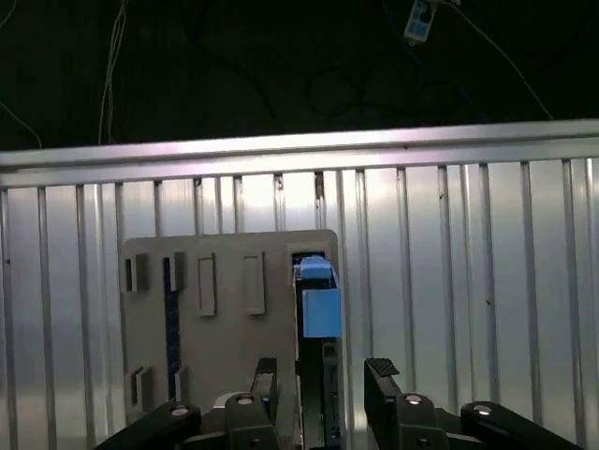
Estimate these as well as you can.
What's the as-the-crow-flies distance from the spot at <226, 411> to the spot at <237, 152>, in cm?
Somewhere around 28.9 centimeters.

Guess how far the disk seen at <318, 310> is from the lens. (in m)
Its depth is about 0.203 meters.

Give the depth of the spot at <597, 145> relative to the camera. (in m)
The depth is 0.355 meters.

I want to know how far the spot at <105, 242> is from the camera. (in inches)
Looks like 14.5 inches.

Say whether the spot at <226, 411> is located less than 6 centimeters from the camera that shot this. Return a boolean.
false

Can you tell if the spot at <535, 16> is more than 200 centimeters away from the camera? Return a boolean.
false

